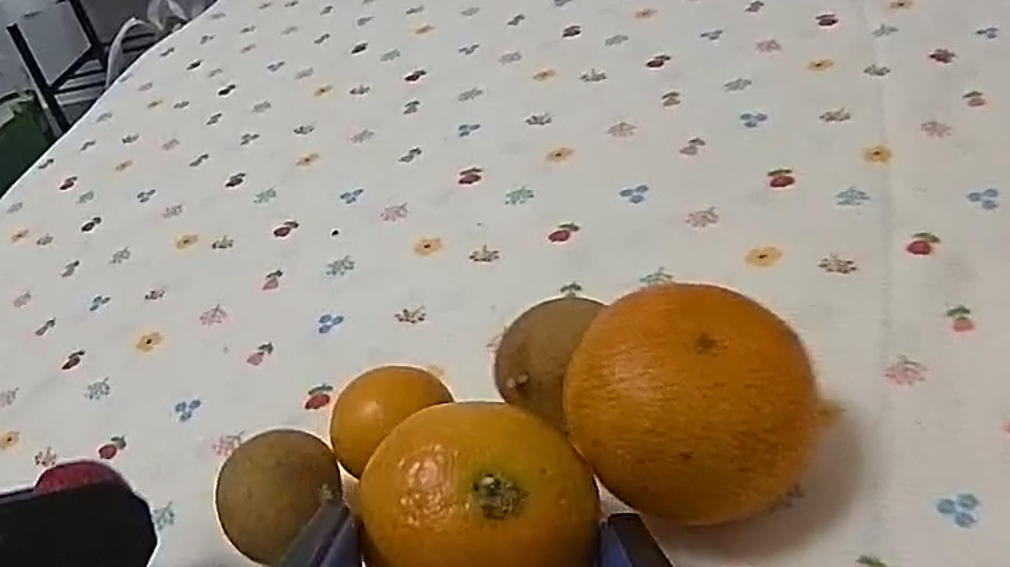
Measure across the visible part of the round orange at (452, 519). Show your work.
Real size ≈ 3.1 cm
Opposite edges: (358, 519), (597, 519)
Size in pixels = 597 − 358 = 239 px
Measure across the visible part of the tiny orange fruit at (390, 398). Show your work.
Real size ≈ 2.3 cm
Opposite edges: (332, 447), (425, 370)
Size in pixels = √((425 − 332)² + (447 − 370)²) = 121 px
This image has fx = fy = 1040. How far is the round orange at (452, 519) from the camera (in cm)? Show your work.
Distance from the camera = focal length × real size ÷ size in pixels = 1040 × 3.1 ÷ 239 = 13.5 cm
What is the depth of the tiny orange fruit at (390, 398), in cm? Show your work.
Distance from the camera = focal length × real size ÷ size in pixels = 1040 × 2.3 ÷ 121 = 19.8 cm
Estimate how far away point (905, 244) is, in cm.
21.7
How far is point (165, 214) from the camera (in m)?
0.33
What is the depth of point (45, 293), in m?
0.31
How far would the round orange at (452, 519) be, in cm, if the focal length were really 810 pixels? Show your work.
Distance from the camera = focal length × real size ÷ size in pixels = 810 × 3.1 ÷ 239 = 10.5 cm
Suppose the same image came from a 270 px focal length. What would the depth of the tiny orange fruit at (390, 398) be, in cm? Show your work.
Distance from the camera = focal length × real size ÷ size in pixels = 270 × 2.3 ÷ 121 = 5.1 cm
